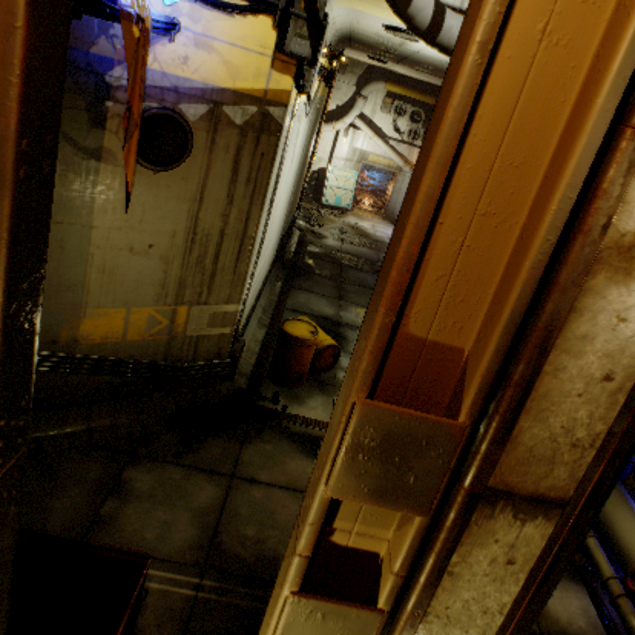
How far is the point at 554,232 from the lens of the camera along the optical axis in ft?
5.10

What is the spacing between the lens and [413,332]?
194 cm

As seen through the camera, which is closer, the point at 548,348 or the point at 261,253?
the point at 548,348

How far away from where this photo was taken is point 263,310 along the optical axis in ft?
41.6

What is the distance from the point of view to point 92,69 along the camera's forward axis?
5540mm

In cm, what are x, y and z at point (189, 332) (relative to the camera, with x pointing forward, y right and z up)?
(814, -201, -18)

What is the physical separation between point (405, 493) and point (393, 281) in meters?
0.91

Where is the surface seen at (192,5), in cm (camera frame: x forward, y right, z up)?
(563, -150, 377)

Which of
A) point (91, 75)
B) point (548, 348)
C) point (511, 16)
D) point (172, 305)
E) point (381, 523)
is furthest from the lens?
point (172, 305)

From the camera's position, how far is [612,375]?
6.11ft

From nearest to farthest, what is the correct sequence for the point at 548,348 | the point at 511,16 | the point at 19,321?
the point at 511,16 → the point at 548,348 → the point at 19,321

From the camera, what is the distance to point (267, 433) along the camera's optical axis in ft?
29.4

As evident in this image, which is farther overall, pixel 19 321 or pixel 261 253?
pixel 261 253

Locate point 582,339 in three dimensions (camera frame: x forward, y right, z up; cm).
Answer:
(180, 101, -8)

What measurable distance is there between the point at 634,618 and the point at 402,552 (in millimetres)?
7044

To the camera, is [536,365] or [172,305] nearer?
[536,365]

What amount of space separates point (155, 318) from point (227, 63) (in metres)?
3.83

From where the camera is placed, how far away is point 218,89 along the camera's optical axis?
6.30m

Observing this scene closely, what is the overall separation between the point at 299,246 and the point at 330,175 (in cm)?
745

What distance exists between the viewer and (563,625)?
7068mm

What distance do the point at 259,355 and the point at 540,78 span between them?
9.83m

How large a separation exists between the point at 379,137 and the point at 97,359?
63.7ft

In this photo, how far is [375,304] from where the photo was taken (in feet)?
5.98
